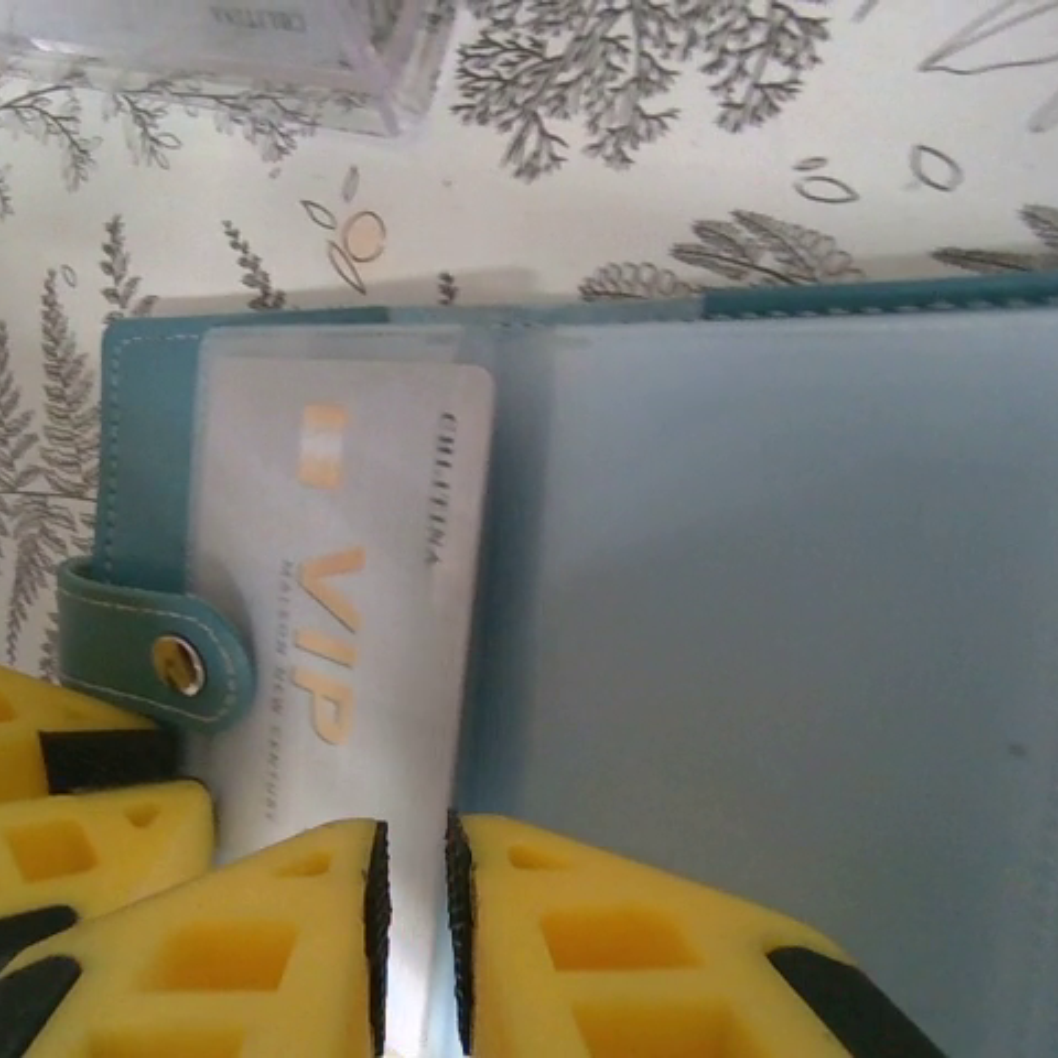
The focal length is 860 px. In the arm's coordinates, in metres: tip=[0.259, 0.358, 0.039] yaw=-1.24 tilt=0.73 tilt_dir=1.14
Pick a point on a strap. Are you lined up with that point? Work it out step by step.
Strap: pixel (148, 640)
Going straight down, the gripper lands at: (504, 808)
Gap right in the picture ≈ -0.054 m
Gap up in the picture ≈ 0.021 m
Picture right, in the arm's axes = (cos(yaw), sin(yaw)) = (cos(-1.24), sin(-1.24)) = (0.325, -0.946)
Picture up, in the arm's axes = (-sin(yaw), cos(yaw)) = (0.946, 0.325)
Move = gap right * picture right + gap up * picture up = -0.054 * (0.325, -0.946) + 0.021 * (0.946, 0.325) = (0.002, 0.058) m
New position = tip + move = (0.259, 0.358) + (0.002, 0.058) = (0.261, 0.416) m
Distance to move = sqrt(0.002^2 + 0.058^2) = 0.058 m
Lined up (within 0.02 m)? 0.058 >= 0.02, so no
